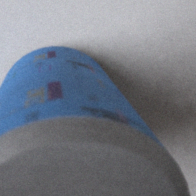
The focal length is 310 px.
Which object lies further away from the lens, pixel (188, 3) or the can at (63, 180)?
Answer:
pixel (188, 3)
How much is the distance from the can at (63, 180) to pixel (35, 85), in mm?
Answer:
39
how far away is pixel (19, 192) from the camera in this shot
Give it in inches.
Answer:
2.7
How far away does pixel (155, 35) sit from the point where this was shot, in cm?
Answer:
18.8
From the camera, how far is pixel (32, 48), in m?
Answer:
0.179
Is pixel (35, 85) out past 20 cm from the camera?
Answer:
no
